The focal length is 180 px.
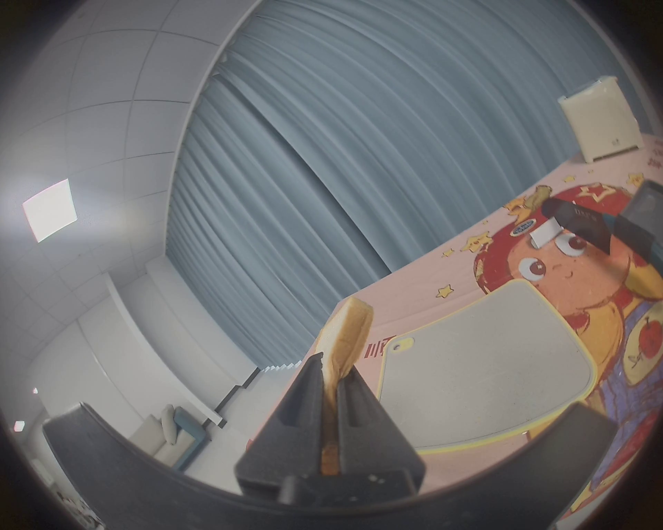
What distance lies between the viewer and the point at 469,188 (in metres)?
0.718

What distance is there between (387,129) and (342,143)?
0.844ft

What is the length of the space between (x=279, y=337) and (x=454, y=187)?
2.159m

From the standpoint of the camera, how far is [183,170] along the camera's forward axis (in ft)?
4.953

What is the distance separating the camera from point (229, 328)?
255.8 centimetres

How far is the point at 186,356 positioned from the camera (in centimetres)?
231.3

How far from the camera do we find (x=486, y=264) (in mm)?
272

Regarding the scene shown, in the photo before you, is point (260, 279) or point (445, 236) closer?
point (445, 236)

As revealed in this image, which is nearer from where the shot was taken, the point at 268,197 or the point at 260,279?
the point at 268,197

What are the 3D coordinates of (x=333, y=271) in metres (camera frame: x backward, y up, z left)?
(-1.276, -0.047, -0.016)

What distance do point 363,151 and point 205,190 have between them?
1.561 metres

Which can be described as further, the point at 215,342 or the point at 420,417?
the point at 215,342

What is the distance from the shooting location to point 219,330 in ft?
8.971

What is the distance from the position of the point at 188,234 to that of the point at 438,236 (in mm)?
2667

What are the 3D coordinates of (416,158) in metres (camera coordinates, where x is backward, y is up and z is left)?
(-0.775, 0.543, -0.434)

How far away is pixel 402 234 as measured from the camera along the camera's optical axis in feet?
3.169

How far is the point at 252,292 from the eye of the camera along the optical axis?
5.946 ft

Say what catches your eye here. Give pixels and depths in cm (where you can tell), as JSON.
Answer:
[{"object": "toaster", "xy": [601, 120]}, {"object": "white label", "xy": [546, 234]}, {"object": "slice", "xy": [347, 338]}, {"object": "board", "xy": [483, 359], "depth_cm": 15.0}]
